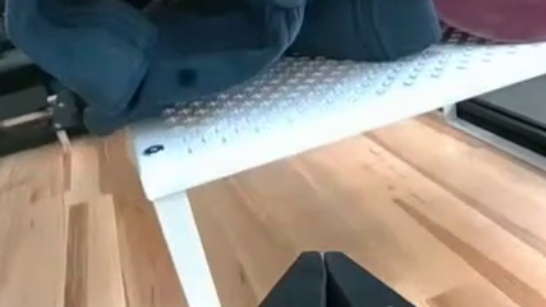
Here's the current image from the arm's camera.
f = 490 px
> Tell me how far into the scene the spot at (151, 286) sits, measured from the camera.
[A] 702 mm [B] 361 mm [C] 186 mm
[B]
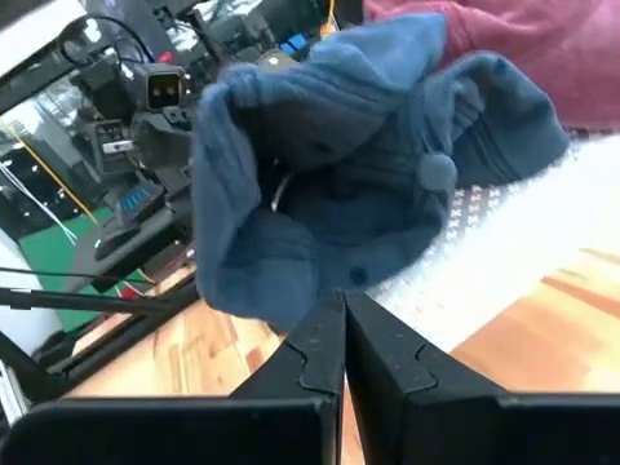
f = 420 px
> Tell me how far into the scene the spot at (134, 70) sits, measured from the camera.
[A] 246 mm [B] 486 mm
[B]
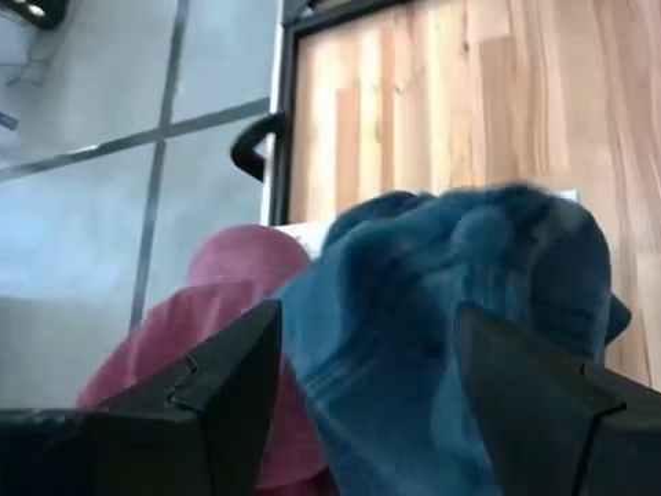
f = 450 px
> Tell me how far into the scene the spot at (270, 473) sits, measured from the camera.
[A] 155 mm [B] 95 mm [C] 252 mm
[C]
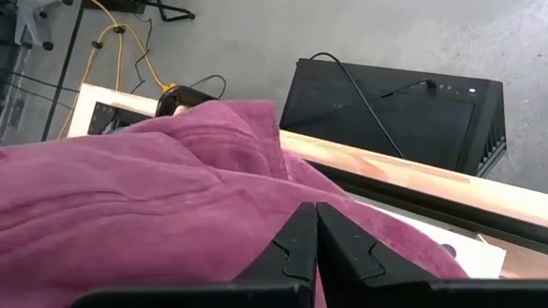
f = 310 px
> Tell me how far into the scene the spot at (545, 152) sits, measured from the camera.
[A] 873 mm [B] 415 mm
[A]
